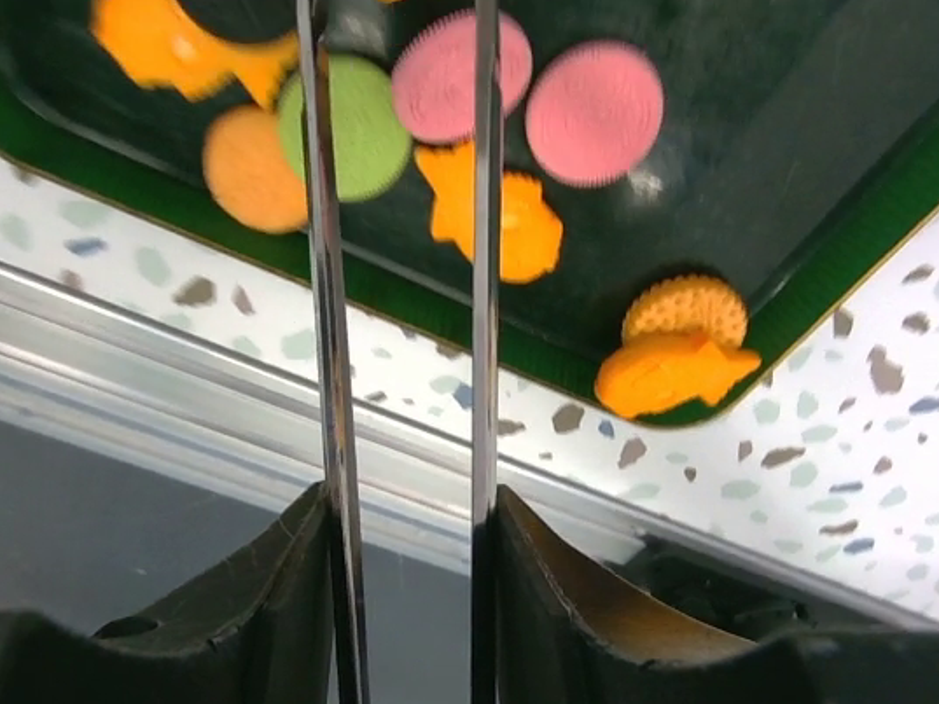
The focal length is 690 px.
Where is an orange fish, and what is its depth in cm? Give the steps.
Location: (663, 371)
Edge pixels: (595, 382), (760, 358)
Apparent size = √((760 − 595)² + (382 − 358)²) = 167 px
Real size ≈ 6.6 cm
Depth = focal length × real size ÷ apparent size = 690 × 6.6 ÷ 167 = 27.3 cm
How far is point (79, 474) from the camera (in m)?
0.358
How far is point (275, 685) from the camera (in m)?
0.078
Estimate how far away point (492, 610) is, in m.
0.135
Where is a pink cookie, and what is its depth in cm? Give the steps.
Location: (593, 110)
Edge pixels: (549, 67), (641, 158)
Apparent size = √((641 − 549)² + (158 − 67)²) = 129 px
Real size ≈ 4.4 cm
Depth = focal length × real size ÷ apparent size = 690 × 4.4 ÷ 129 = 23.5 cm
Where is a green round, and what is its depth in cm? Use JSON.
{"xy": [373, 144], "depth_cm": 22.9}
